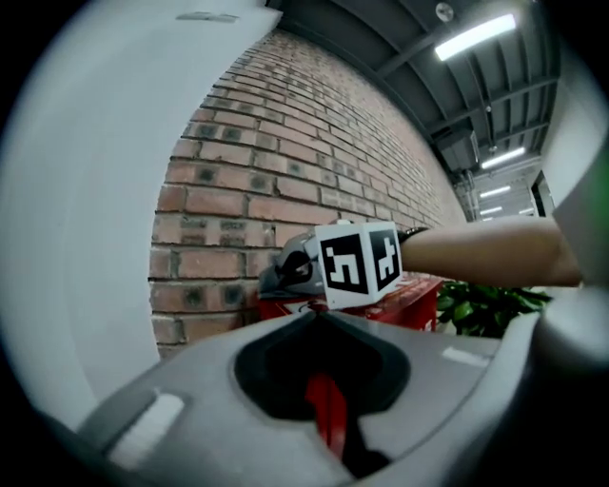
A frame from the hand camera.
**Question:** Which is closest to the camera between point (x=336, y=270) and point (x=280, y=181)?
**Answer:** point (x=336, y=270)

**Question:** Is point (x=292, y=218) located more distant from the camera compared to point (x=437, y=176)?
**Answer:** no

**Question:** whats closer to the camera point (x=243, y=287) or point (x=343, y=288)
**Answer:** point (x=343, y=288)

